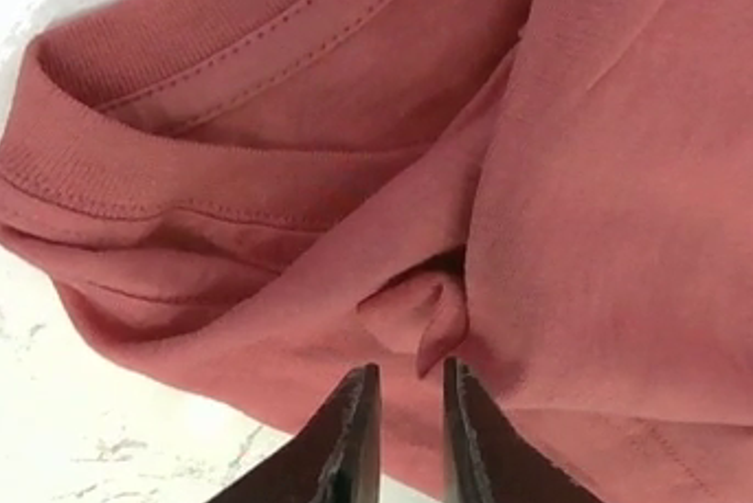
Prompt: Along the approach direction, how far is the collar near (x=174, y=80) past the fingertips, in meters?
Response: Approx. 0.051 meters

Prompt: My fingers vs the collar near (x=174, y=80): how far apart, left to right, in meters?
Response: Left by 0.044 meters

